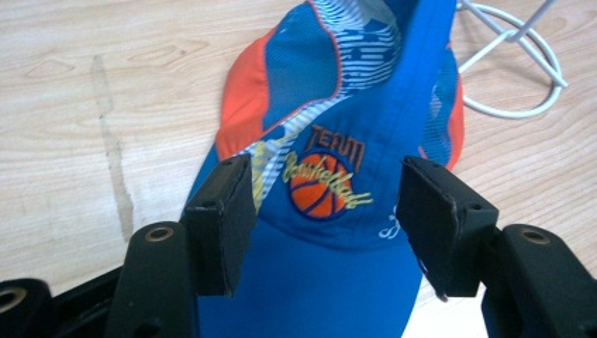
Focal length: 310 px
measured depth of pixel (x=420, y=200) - 89mm
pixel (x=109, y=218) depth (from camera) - 183mm
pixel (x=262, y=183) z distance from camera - 160mm
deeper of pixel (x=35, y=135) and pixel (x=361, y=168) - pixel (x=35, y=135)
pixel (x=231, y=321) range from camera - 152mm
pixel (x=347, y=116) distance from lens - 137mm
